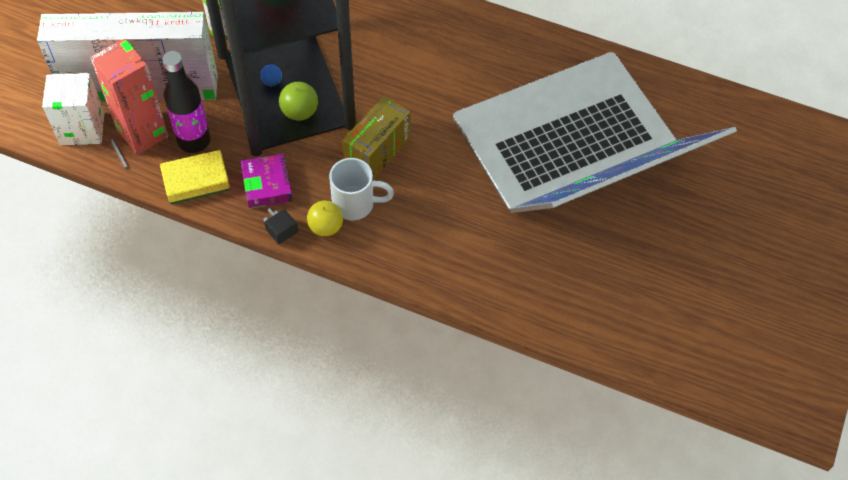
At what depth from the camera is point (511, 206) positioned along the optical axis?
2.028m

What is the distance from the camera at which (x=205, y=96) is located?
2.137 metres

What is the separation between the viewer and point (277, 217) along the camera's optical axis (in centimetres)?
198.5

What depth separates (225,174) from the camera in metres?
2.030

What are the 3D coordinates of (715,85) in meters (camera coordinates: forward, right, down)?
(2.184, 0.547, -0.290)

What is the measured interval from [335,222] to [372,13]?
50.4 cm

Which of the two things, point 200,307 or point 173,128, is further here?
point 200,307

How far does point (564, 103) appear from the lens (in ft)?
7.027

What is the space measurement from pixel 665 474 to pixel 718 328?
2.050ft

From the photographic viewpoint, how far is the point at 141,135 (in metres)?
2.051

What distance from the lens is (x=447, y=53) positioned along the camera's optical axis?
2.212m

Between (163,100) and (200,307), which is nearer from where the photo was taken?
(163,100)

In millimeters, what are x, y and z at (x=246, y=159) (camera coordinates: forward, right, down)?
(2083, -318, -144)

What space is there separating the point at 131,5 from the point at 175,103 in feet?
1.308

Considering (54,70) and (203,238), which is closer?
(54,70)

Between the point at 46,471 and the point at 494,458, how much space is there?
3.080 feet

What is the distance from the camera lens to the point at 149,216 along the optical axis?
274.5cm
